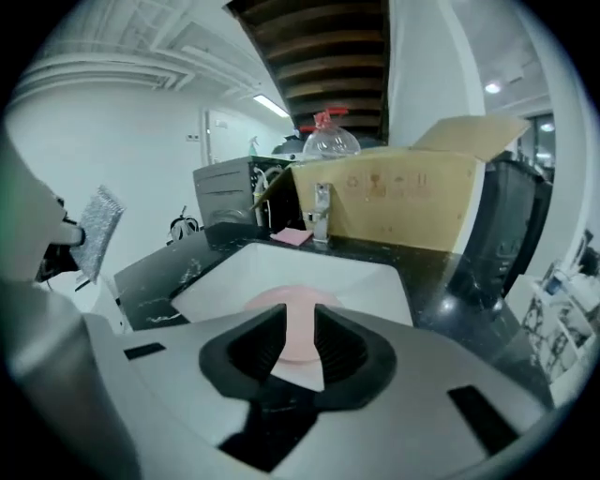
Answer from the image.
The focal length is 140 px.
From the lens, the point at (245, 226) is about 58 centimetres away.
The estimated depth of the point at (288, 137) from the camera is 124 centimetres.
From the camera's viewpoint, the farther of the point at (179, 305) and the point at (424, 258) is the point at (424, 258).
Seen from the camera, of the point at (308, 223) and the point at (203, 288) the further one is the point at (308, 223).
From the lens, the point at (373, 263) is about 34 centimetres away.
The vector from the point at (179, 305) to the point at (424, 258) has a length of 59 centimetres.
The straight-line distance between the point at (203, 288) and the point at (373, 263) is 40 centimetres.
